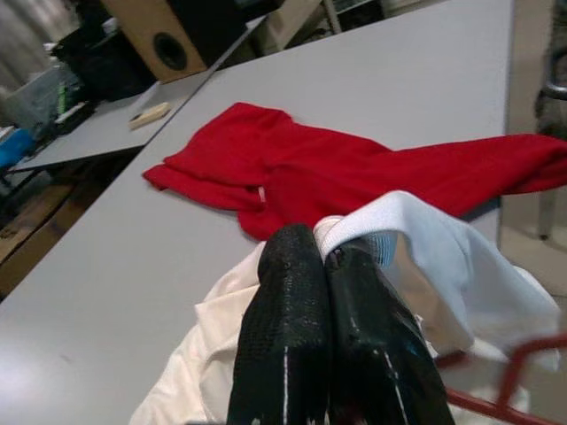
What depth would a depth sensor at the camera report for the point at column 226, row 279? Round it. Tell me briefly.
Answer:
34 cm, roughly.
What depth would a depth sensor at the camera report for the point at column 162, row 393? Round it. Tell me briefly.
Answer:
29 cm, roughly.
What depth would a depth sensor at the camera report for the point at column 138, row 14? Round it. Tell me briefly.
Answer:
96 cm, roughly.
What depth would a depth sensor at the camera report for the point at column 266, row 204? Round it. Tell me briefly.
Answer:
42 cm, roughly.
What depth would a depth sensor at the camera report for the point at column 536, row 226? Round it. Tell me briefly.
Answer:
100 cm, roughly.
